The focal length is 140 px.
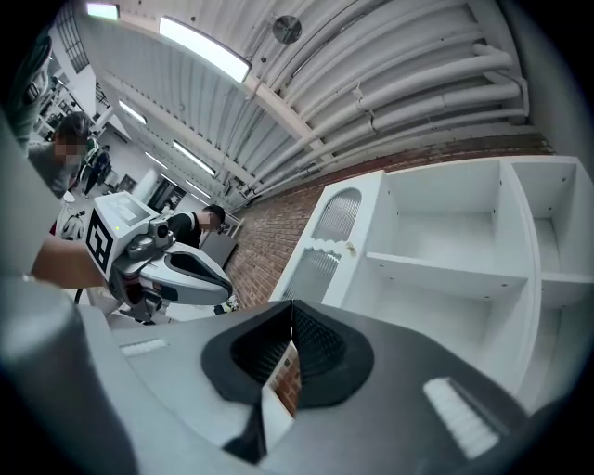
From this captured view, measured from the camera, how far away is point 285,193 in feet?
7.181

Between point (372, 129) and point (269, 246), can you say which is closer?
point (372, 129)

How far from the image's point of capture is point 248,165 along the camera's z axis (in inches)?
108.89

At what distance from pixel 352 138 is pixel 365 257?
1.040 meters

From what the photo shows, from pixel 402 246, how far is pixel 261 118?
2140 millimetres

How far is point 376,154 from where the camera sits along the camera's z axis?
3.388 ft

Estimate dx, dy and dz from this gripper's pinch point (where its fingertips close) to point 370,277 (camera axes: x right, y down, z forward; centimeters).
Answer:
(25.0, 9.2, 31.1)

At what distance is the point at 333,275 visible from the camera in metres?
0.434

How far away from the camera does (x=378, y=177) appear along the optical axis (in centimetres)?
47.8

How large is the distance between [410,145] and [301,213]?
1169mm

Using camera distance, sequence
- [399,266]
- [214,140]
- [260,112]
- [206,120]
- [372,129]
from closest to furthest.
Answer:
[399,266]
[372,129]
[260,112]
[206,120]
[214,140]

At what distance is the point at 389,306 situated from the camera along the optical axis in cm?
43.5

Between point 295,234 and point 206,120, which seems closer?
point 295,234

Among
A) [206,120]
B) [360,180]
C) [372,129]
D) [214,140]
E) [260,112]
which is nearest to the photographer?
[360,180]

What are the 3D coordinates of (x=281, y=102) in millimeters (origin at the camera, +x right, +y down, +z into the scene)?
(-161, -1438, 1208)

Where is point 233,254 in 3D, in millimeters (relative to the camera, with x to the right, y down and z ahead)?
(-1201, 405, 2539)

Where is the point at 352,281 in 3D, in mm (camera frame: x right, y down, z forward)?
(155, 134, 364)

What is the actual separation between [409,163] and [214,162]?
3718 millimetres

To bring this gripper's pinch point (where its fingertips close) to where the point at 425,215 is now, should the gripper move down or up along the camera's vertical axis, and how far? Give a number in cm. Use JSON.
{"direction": "up", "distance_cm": 13.3}

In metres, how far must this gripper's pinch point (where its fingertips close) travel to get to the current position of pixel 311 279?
0.412

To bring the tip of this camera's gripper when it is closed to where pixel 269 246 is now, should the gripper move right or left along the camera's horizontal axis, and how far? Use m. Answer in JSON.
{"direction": "left", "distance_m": 0.306}

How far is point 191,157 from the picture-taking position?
2.604 m

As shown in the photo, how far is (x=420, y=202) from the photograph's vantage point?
0.475 metres

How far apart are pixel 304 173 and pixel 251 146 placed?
131.0cm

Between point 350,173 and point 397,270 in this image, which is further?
point 350,173

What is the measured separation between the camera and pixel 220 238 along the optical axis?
94.50 inches

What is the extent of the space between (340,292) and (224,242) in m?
2.542
